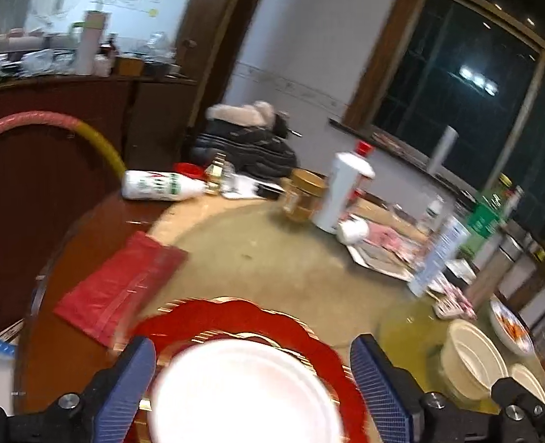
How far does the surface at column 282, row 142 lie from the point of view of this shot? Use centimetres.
Relative to the camera, the surface at column 282, row 142 sits at a depth of 73.5 centimeters.
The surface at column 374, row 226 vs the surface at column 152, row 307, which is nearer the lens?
Between the surface at column 374, row 226 and the surface at column 152, row 307, the one that comes first in depth is the surface at column 152, row 307.
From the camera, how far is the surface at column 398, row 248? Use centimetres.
In camera coordinates, the surface at column 398, row 248 has a depth of 64.8 centimeters.
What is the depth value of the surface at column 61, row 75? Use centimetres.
The depth of the surface at column 61, row 75 is 80.6 centimeters.
